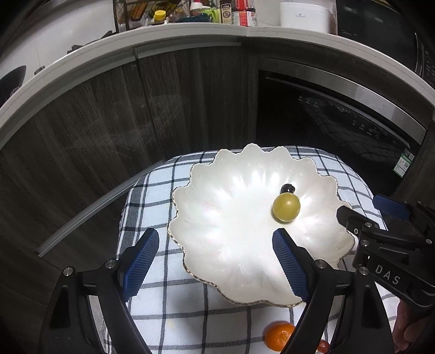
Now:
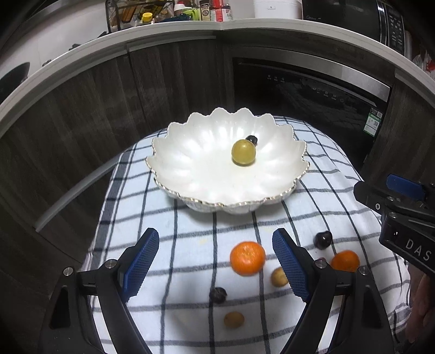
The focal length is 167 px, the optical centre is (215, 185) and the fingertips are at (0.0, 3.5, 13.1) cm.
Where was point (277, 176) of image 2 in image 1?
[317, 240]
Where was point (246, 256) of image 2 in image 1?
[283, 341]
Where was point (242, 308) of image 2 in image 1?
out of view
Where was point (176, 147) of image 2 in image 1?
[201, 197]
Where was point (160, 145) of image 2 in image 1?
[183, 198]
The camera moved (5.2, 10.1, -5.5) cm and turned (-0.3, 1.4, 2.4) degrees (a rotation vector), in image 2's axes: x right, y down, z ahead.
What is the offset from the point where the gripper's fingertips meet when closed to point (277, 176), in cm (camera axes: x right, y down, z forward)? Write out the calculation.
In image 1: (317, 240)
Lens distortion: too large to triangulate
Estimated depth ≈ 29.2 cm
Right of the camera ≈ 11.5 cm
Down from the camera ≈ -1.7 cm
From the fingertips = (right, down, depth) − fingertips = (11.5, -1.7, 29.2) − (0.0, 3.5, 13.1) = (11.5, -5.2, 16.1) cm
Between the fingers? no
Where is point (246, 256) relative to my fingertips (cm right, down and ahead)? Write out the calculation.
In image 1: (283, 341)
Lens distortion: too large to triangulate
Estimated depth ≈ 18.0 cm
Right of the camera ≈ 3.6 cm
Down from the camera ≈ 8.3 cm
From the fingertips = (right, down, depth) − fingertips = (3.6, 8.3, 18.0) − (0.0, 3.5, 13.1) = (3.6, 4.8, 4.9) cm
Between the fingers? no
